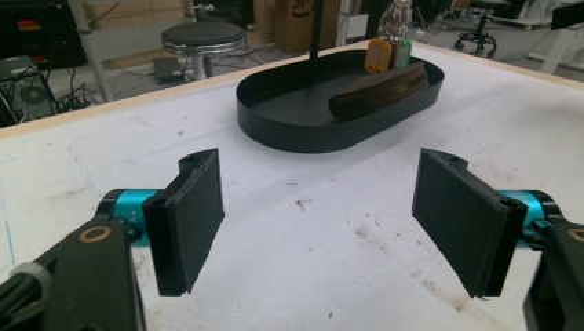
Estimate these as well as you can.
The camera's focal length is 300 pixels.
<question>check: width of the brown pouch < 1.7 centimetres?</question>
<answer>nope</answer>
<question>How long is the brown pouch in reality? [centimeters] Use a full sentence.</question>
<answer>Physically, the brown pouch is about 11.3 centimetres in length.</answer>
<question>Which object, the black oval tray or the brown pouch, has more distance to the camera? Use a full sentence.</question>
<answer>Measured from the camera, the farther of the black oval tray and the brown pouch is the black oval tray.</answer>
<question>Give an estimate of the distance between the black oval tray at (278, 99) and the brown pouch at (383, 87). [centimeters] Use a full sentence.</question>
<answer>From the black oval tray at (278, 99) to the brown pouch at (383, 87) it is 12.8 centimetres.</answer>
